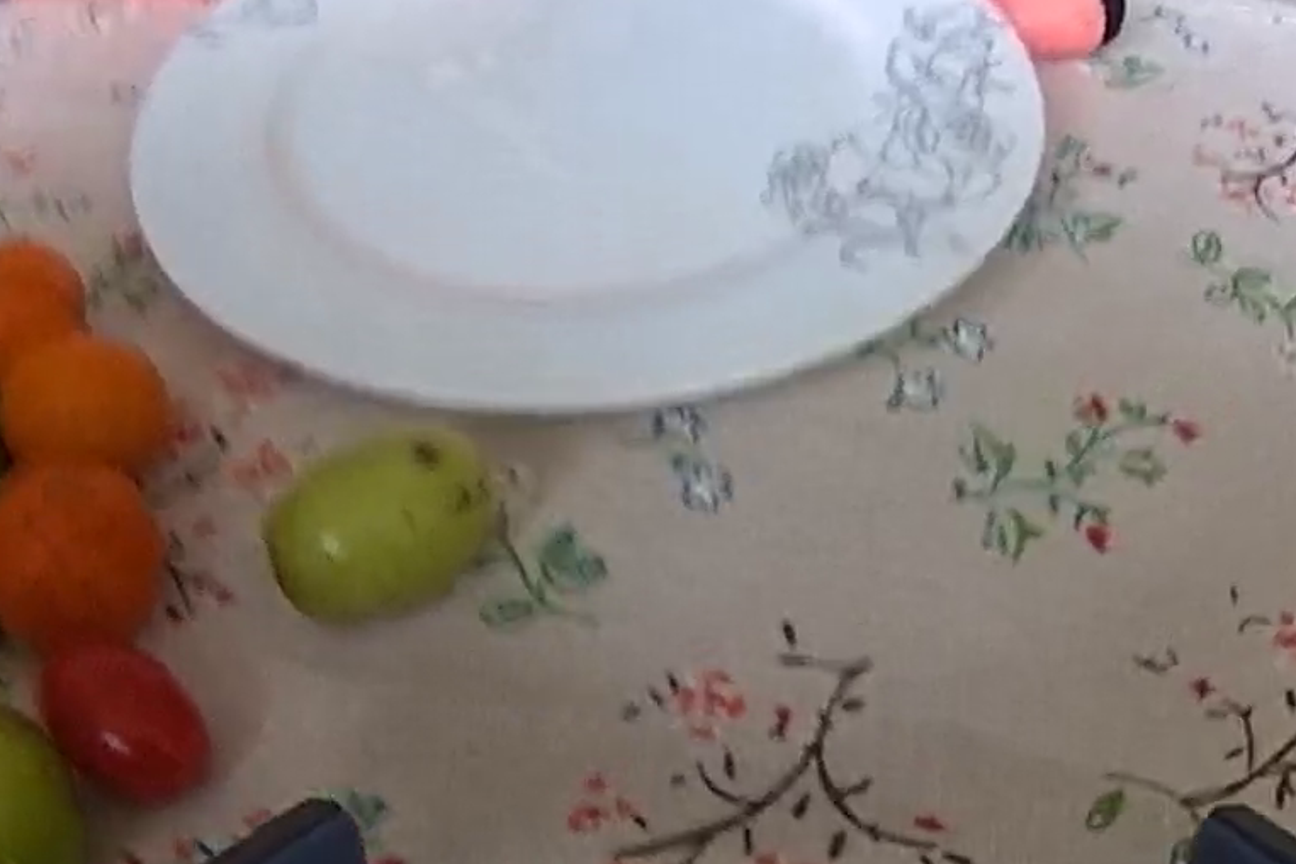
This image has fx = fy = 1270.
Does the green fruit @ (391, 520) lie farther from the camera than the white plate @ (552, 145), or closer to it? Closer
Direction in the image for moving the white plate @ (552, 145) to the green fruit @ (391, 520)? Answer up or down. Down
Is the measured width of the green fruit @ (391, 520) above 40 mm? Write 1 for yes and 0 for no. 0
